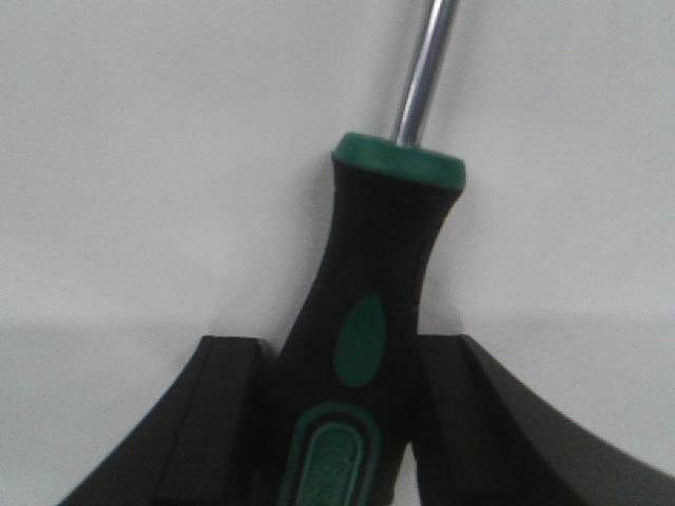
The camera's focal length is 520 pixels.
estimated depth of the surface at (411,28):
4.3 inches.
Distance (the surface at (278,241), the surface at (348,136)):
1.2 inches.
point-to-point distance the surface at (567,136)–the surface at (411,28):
1.7 inches.
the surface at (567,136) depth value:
4.6 inches.
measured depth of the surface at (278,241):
4.6 inches.
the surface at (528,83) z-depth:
4.5 inches.
